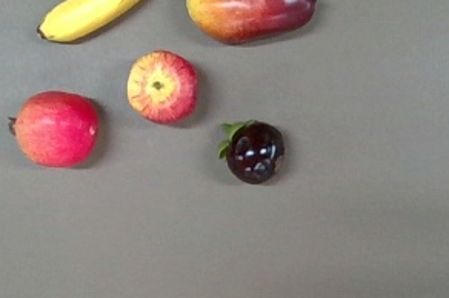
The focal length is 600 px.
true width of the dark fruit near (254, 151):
65 millimetres.
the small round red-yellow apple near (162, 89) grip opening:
67 millimetres.
